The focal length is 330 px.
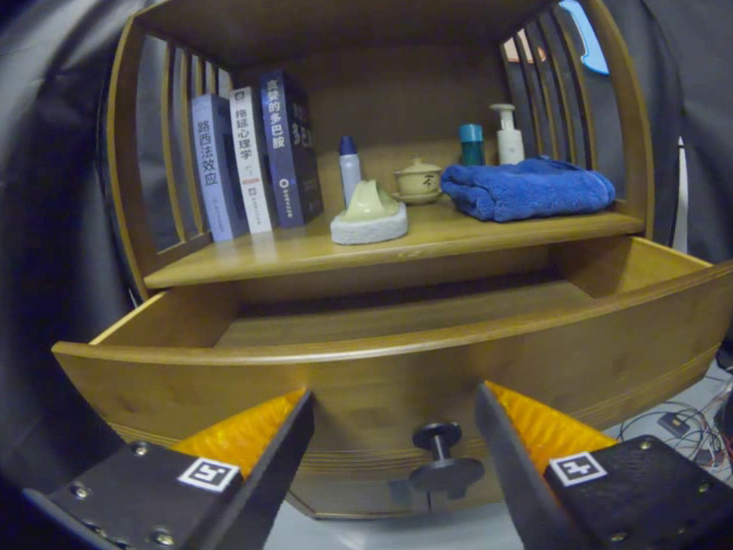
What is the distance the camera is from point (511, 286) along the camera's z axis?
1.421 ft

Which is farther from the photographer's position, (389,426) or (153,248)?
(153,248)

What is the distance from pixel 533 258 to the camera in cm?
46.3

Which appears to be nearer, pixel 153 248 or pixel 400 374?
pixel 400 374

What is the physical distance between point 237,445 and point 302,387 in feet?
0.175

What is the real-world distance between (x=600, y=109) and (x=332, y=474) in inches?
36.01

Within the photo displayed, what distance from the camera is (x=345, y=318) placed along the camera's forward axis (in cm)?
41.5

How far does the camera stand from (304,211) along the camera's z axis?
46.3 cm

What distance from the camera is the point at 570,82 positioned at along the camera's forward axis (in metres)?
0.325

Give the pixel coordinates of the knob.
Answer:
(445, 461)

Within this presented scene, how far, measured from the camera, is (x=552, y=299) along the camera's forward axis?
14.57 inches

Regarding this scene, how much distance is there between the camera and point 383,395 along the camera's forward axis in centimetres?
14.1

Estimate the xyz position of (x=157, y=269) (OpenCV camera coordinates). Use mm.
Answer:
(-234, -6, 311)

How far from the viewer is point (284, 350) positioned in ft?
0.475

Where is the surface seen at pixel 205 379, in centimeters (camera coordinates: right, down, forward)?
(-8.4, 6.1, 14.6)

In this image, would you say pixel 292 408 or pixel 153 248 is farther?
pixel 153 248

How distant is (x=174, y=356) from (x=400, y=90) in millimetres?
596

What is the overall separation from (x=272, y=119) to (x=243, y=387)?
0.407 m
